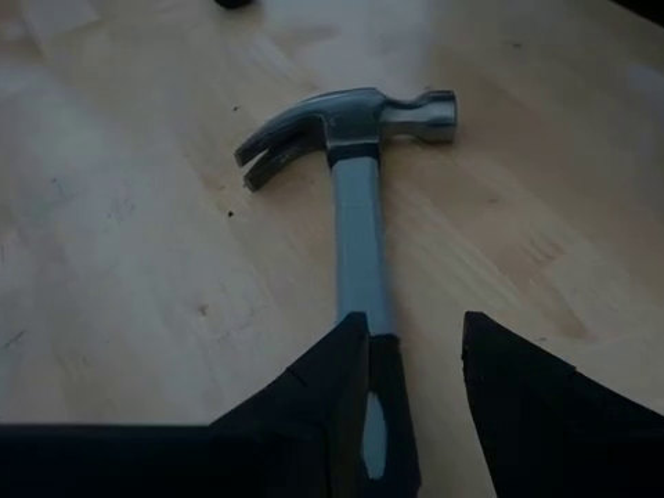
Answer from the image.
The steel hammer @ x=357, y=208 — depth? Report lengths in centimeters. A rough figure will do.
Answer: The depth is 19 cm.
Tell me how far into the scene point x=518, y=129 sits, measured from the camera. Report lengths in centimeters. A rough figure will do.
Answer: It's about 23 cm away.
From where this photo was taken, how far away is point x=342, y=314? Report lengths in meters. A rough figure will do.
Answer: 0.17 m.
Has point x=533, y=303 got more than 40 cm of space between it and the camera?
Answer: no
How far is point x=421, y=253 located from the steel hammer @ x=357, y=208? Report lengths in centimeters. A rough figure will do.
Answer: That's roughly 3 cm.
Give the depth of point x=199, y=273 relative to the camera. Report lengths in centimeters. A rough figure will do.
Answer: Point x=199, y=273 sits about 20 cm away.
